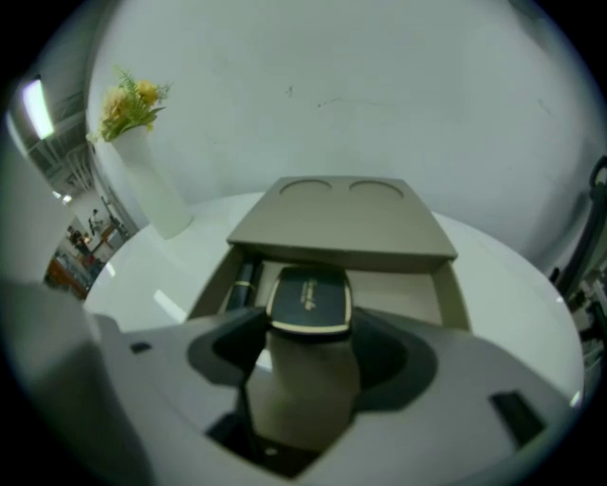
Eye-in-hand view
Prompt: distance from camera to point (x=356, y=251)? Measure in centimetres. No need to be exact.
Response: 12

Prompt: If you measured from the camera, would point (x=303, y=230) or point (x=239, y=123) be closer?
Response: point (x=303, y=230)

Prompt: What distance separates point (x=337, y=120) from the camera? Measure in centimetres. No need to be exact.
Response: 22

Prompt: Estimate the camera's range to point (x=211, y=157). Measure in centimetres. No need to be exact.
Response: 35

